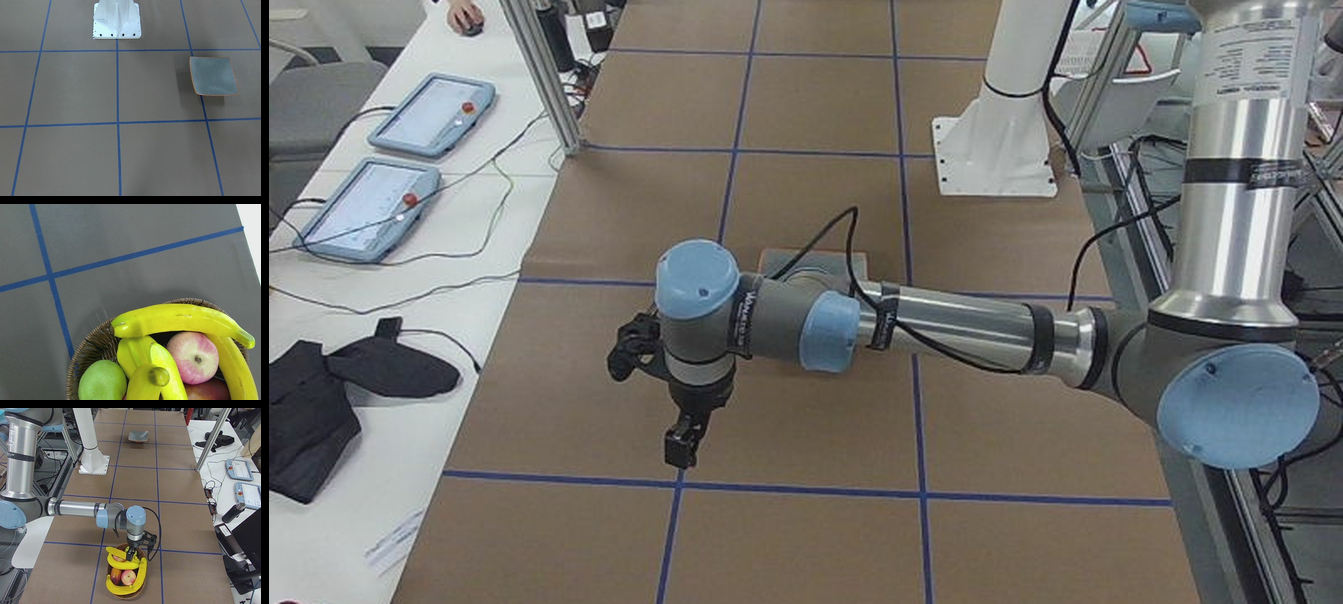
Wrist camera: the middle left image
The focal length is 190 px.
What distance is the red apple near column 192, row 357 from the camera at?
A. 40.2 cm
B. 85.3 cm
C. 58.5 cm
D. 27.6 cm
D
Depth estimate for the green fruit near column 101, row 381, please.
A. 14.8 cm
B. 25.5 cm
B
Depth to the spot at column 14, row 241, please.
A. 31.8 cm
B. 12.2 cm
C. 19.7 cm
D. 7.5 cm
A
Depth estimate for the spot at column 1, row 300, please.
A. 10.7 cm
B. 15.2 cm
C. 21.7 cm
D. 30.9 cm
D
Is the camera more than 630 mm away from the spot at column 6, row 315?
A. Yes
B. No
B
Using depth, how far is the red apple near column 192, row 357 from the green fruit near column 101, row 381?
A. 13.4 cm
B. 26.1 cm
A
